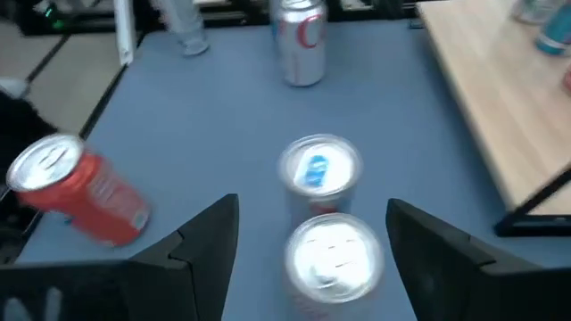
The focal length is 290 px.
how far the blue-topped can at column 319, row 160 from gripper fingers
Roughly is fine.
10cm
